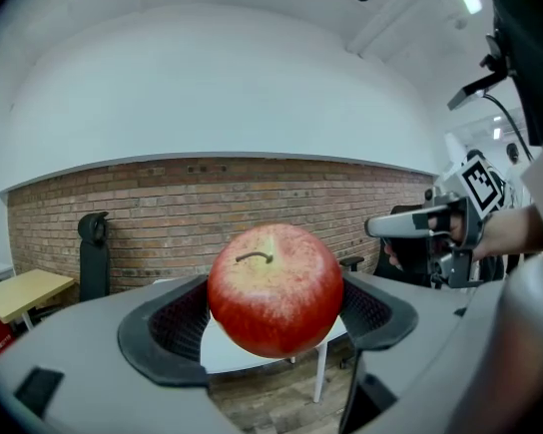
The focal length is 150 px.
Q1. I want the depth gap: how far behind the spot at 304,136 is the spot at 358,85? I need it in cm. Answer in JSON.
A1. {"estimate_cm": 12.4}

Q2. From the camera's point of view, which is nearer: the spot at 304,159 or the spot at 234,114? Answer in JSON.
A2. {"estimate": "spot at 234,114"}

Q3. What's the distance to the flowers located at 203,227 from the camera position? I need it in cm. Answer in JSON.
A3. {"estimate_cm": null}

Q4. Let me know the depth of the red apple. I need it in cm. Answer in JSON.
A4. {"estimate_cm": 6.3}

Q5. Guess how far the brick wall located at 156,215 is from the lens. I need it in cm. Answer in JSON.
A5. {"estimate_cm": 71.8}

